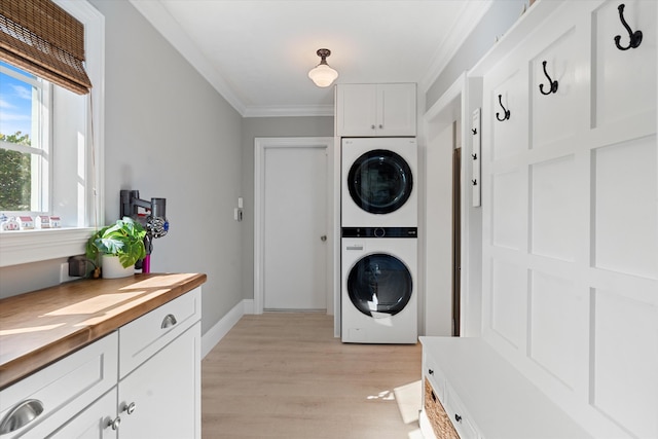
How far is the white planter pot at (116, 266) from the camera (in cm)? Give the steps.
Edges: (101, 266), (134, 266)
True size: about 14.0 cm
Size in pixels = 134 - 101 = 33 px
Focal length: about 340 px
Distance = focal length * true size / size in pixels = 340 * 14.0 / 33 = 144.2 cm
